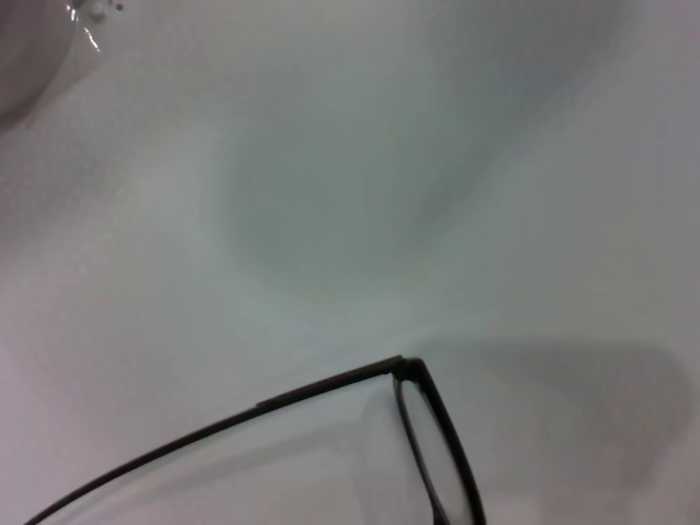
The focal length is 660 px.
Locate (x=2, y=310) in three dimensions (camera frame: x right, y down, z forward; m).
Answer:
(-0.107, 0.014, 0.203)

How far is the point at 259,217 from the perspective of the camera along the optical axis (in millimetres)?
202

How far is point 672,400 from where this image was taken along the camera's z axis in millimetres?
227

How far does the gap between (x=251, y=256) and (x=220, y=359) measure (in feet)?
0.110

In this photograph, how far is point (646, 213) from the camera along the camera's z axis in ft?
0.718

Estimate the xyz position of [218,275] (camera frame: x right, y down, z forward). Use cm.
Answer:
(-4.3, 0.3, 20.4)

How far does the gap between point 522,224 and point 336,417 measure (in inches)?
3.39

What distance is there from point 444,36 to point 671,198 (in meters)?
0.091

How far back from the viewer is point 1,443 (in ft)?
0.671

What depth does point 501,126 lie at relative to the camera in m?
0.210

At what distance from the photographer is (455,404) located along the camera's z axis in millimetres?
219

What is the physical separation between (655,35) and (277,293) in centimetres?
14.7

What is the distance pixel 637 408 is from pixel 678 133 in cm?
9.2

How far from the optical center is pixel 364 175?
0.670ft

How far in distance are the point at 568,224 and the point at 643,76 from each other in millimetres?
54

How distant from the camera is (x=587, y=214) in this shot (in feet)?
0.707

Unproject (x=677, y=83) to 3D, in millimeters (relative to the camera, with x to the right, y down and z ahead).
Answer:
(105, -59, 218)

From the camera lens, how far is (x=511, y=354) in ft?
0.719
